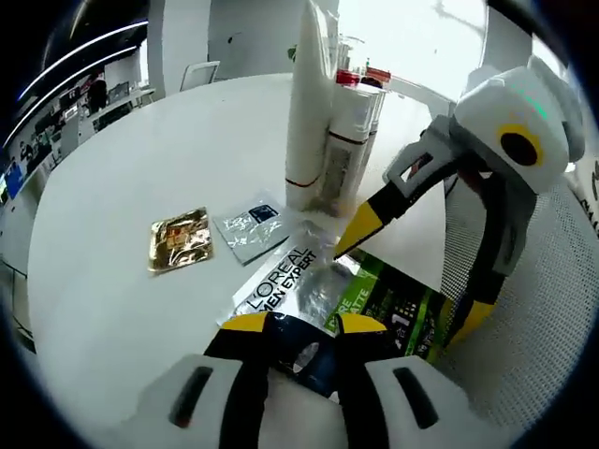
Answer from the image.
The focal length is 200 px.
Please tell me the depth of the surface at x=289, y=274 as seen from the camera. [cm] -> The depth is 14.7 centimetres.
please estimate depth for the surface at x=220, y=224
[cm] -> Roughly 17.0 centimetres from the viewpoint.
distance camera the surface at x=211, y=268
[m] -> That's 0.143 metres.
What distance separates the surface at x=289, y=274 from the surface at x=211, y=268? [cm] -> Straight line: 6.3 centimetres.
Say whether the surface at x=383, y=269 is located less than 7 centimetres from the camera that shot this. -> no
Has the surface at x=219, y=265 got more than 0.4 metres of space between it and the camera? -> no
